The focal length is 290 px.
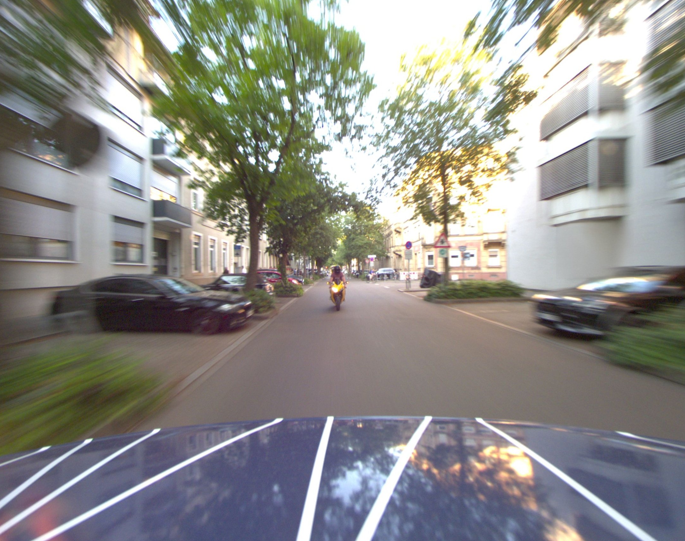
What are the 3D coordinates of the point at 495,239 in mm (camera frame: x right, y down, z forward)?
(16667, -3367, 32279)

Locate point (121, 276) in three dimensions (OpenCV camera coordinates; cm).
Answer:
(-902, 26, 1144)

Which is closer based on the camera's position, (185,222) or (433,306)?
(433,306)

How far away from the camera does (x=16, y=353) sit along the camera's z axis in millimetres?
5500

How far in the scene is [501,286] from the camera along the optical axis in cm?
1361

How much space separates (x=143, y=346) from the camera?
6153 millimetres

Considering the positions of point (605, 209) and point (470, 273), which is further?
point (470, 273)

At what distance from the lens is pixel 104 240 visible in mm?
10629

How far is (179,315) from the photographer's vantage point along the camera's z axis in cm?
645

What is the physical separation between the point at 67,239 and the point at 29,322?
26.5 ft

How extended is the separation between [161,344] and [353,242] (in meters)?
40.0

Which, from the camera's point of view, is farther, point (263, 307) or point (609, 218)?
point (609, 218)

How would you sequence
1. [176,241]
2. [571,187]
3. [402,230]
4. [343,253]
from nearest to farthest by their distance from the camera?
1. [571,187]
2. [176,241]
3. [402,230]
4. [343,253]

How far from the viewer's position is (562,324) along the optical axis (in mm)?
6145

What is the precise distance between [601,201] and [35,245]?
19.3m

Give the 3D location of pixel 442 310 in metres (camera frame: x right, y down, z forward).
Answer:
(3.96, 1.59, 11.58)

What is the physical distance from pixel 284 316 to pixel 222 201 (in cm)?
438

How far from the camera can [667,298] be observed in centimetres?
566

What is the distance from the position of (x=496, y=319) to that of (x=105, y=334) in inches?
432

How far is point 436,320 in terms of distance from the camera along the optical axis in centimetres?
935

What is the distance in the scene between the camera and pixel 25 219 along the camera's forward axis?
312 inches

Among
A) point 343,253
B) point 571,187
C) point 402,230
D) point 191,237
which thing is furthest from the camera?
point 343,253

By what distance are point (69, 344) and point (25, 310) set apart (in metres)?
7.99
